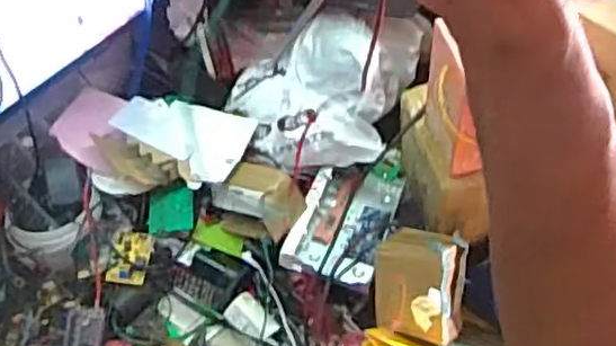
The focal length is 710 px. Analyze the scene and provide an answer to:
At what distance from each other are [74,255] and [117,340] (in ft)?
0.489

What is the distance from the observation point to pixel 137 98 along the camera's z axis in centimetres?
116.0

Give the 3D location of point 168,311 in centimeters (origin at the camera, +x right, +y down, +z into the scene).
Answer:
(-21.9, 21.7, 110.6)

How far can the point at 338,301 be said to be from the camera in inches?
42.72

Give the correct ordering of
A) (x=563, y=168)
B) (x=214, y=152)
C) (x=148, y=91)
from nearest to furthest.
(x=563, y=168) → (x=214, y=152) → (x=148, y=91)

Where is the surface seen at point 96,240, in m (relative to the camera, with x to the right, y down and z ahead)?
(-0.333, 0.107, 1.118)

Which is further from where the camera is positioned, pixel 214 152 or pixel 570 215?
pixel 214 152

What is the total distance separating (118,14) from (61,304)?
0.481 meters

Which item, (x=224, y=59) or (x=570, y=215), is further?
(x=224, y=59)

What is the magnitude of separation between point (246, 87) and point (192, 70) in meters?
0.090

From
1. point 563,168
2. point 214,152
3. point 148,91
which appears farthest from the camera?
point 148,91

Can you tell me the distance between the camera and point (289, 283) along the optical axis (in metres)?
1.051

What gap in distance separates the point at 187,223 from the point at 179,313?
14.1cm

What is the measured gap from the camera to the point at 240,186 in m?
1.050

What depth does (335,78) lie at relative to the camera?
3.610ft

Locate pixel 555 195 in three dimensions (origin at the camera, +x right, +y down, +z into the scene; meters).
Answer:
(0.107, 0.010, 0.308)

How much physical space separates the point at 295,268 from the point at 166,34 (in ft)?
1.475

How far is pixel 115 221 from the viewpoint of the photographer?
1.151 metres

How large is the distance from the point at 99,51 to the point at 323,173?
0.423 meters

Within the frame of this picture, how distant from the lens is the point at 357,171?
1.123 meters

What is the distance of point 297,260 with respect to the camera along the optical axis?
1.032 m

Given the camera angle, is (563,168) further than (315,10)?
No

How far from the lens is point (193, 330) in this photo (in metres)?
1.087
